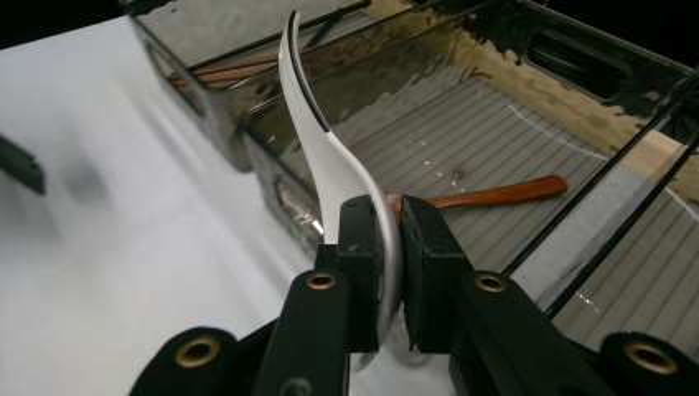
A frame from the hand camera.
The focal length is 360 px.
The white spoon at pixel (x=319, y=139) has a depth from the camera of 4.9 in.
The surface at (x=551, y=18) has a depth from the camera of 11.2 in.
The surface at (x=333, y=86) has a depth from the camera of 9.4 in.
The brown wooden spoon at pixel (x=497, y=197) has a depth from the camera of 9.9 in.
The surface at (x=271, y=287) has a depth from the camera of 8.6 in.
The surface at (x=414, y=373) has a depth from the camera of 7.5 in.
